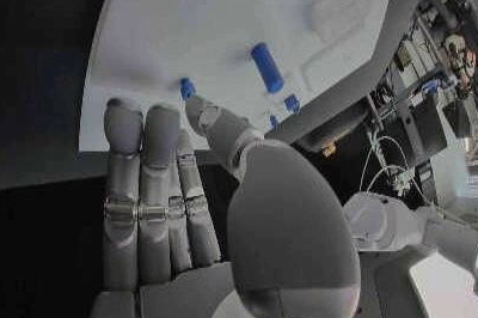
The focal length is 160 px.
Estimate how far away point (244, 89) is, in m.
0.199
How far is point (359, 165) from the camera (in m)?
2.108
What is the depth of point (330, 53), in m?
0.176
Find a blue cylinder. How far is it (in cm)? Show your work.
Pixel: (268, 69)
Endpoints: (255, 45), (278, 90)
Size in the image = √((278 − 255)² + (90 − 45)²) = 51 px
True size ≈ 4.2 cm
Depth = focal length × true size / size in the image = 160 × 4.2 / 51 = 13.2 cm
